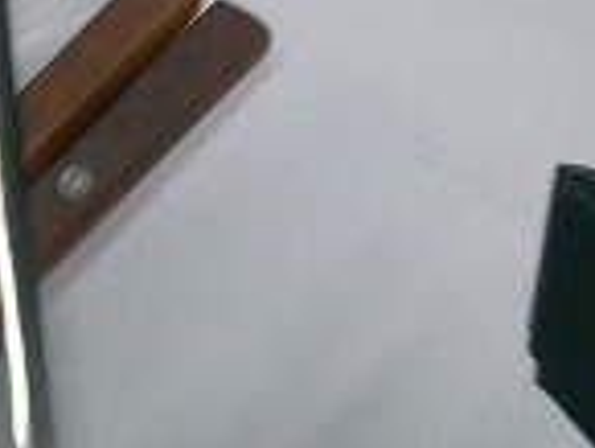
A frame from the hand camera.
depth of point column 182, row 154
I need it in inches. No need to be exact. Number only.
7
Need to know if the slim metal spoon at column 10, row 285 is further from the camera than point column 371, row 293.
No.
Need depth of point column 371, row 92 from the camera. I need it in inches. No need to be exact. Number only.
8
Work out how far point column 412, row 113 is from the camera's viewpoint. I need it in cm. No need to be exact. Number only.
21
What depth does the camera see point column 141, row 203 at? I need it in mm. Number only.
181
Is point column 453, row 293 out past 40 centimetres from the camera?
No.
